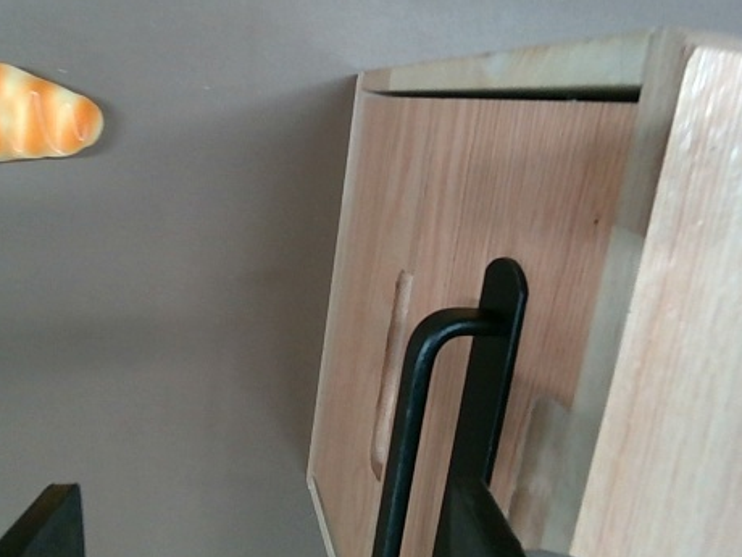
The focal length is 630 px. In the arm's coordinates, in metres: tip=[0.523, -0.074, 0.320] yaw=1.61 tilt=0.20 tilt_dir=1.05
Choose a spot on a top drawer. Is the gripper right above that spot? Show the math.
Top drawer: pixel (483, 236)
Going straight down, the gripper lands at: (217, 218)
Offset right in the picture ≈ 0.099 m
Offset up in the picture ≈ 0.034 m (as if seen from straight overhead; perspective puts the point's pixel below the landing spot)
Picture right, in the arm's axes = (cos(yaw), sin(yaw)) = (cos(1.61), sin(1.61)) = (-0.039, 0.999)
Picture up, in the arm's axes = (-sin(yaw), cos(yaw)) = (-0.999, -0.039)
Move = offset right · picture right + offset up · picture up = 0.099 · (-0.039, 0.999) + 0.034 · (-0.999, -0.039) = (-0.038, 0.098) m
New position = tip + move = (0.523, -0.074) + (-0.038, 0.098) = (0.485, 0.024) m
Length of the move = √((-0.038)² + 0.098²) = 0.105 m
Lined up (within 0.02 m)? 0.105 ≥ 0.02, so no
